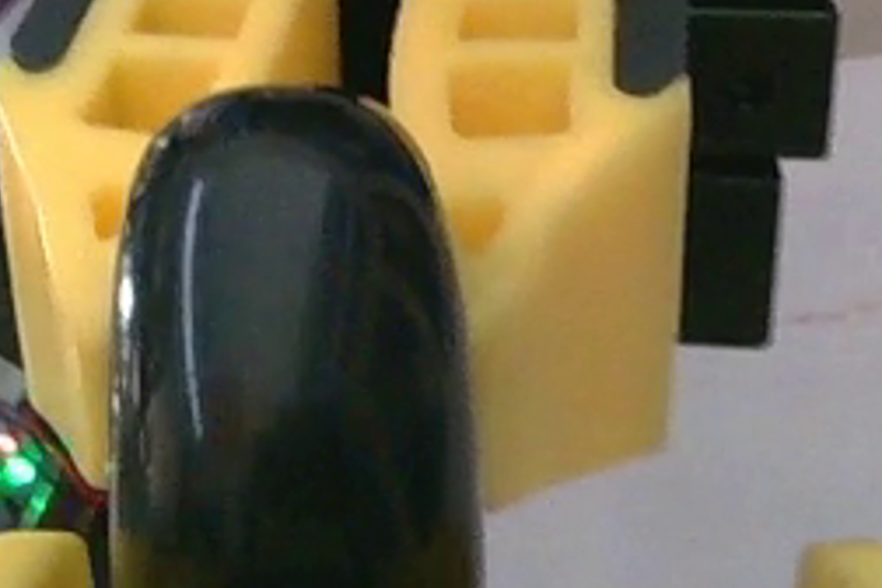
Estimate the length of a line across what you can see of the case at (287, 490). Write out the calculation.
True size ≈ 2.2 cm
Endpoints: (110, 490), (477, 490)
Apparent size = 477 − 110 = 367 px
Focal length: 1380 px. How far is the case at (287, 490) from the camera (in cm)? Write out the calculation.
Depth = focal length × true size ÷ apparent size = 1380 × 2.2 ÷ 367 = 8.3 cm
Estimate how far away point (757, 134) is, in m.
0.169
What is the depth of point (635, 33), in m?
0.120
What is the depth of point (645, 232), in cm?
11.1
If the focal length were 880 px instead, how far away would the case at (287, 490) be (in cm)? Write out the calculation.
Depth = focal length × true size ÷ apparent size = 880 × 2.2 ÷ 367 = 5.3 cm
